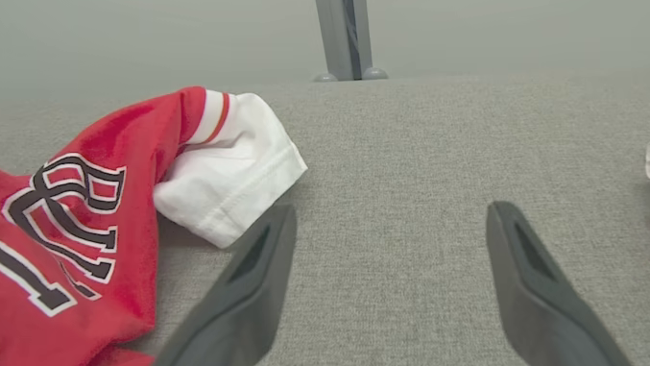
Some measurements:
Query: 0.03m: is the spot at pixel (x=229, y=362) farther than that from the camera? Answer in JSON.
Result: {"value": true}
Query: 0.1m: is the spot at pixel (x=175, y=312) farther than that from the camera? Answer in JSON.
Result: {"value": true}
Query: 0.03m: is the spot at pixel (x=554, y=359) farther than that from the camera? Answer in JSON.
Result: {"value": true}
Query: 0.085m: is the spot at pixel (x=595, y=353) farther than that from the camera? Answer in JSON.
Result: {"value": false}
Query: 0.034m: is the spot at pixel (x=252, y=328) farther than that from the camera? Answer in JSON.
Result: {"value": true}
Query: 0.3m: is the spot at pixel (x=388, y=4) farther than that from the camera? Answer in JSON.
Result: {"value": true}
